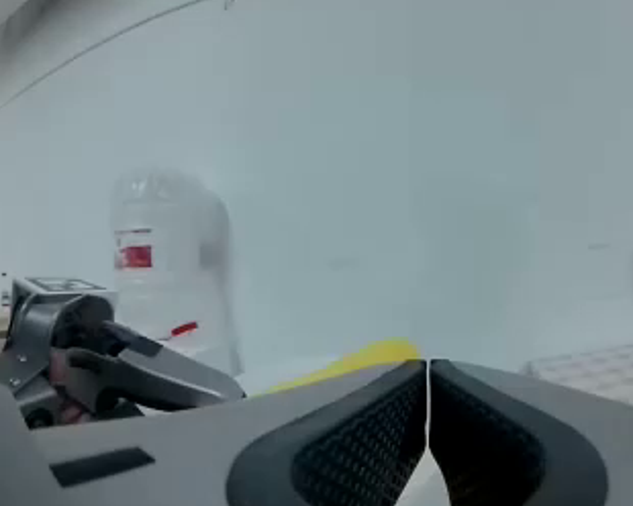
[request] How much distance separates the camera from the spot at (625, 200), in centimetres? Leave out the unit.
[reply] 57.8
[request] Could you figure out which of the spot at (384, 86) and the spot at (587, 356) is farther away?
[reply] spot at (384, 86)
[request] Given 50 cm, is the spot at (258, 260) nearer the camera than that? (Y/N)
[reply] N
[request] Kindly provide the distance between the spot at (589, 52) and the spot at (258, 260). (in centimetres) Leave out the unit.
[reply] 127.9
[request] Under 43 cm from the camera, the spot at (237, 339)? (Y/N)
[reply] N
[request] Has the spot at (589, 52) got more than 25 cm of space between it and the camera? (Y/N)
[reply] Y
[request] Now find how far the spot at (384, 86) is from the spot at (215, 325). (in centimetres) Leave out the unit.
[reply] 91.1
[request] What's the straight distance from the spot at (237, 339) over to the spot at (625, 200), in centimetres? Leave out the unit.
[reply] 129.2
